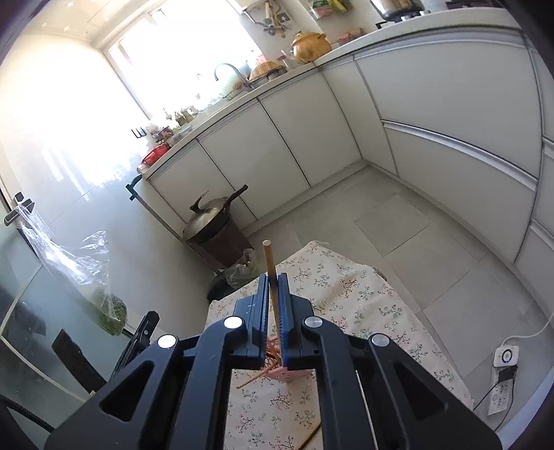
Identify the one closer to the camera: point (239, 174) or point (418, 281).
Point (418, 281).
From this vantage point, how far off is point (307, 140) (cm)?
115.6 centimeters.
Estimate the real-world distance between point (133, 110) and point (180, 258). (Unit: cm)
131.1 centimeters.
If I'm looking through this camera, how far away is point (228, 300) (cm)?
69.3 centimeters.
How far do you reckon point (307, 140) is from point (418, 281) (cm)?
94.3 centimeters.
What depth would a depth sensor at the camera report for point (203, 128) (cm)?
102.6 centimeters.
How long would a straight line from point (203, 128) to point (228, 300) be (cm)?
88.9 centimeters.
